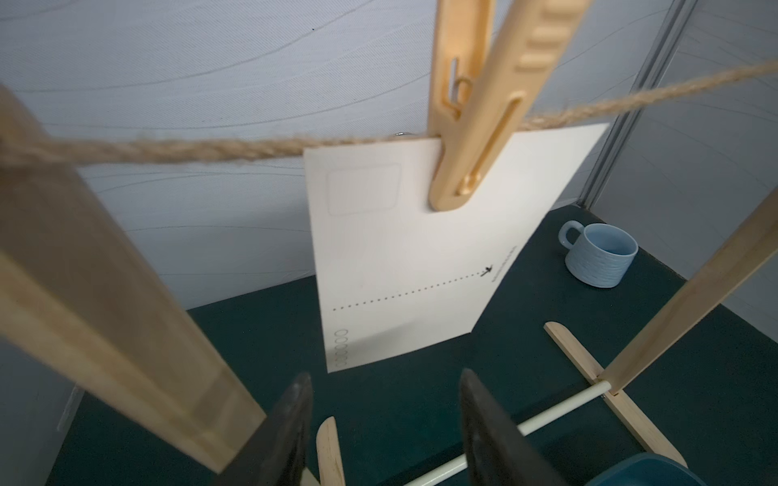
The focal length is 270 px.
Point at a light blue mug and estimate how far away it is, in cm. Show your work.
Pixel: (603, 252)
Endpoints: (580, 280), (605, 224)
Size in the image = √((605 − 580)² + (280 − 224)²) = 61 px
Physical size ≈ 12.2 cm
Depth = focal length × physical size / size in the image = 270 × 12.2 / 61 = 54.0 cm
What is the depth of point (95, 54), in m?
0.28
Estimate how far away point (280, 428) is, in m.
0.07
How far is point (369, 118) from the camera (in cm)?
43.9
